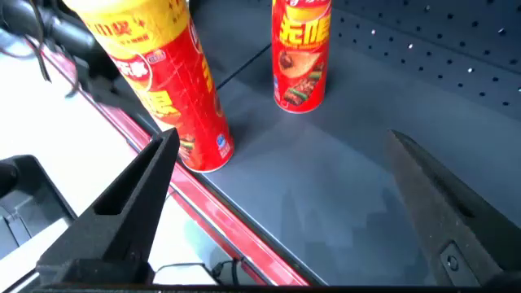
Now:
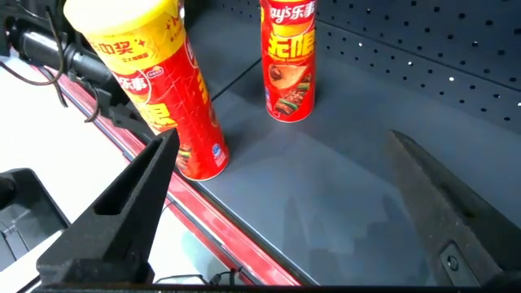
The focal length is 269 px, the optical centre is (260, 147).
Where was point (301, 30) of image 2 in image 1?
[317, 14]
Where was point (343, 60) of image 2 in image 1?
[356, 49]
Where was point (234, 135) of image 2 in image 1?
[239, 125]
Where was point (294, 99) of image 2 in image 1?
[304, 89]
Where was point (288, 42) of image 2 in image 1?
[302, 27]
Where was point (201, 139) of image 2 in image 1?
[205, 129]
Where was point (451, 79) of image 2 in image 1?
[472, 70]
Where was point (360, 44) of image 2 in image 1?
[373, 31]
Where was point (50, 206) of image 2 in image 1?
[53, 193]
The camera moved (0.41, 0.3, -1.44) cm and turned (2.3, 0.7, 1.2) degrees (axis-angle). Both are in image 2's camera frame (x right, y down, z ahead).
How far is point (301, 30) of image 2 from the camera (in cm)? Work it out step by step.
Same point in image 1: (317, 14)
Lens distortion: small
Without the rotation = (317, 14) rotated by (-2.3, -0.7, -1.2) degrees = (310, 26)
Shift in x = 310 - 301 = 9 px, too small to triangulate
Estimated depth ~ 24.2 cm
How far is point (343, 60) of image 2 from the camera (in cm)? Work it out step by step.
Same point in image 1: (356, 49)
Lens distortion: small
Without the rotation = (356, 49) rotated by (-2.3, -0.7, -1.2) degrees = (349, 60)
Shift in x = 349 - 343 = 6 px, too small to triangulate
Estimated depth ~ 41.1 cm
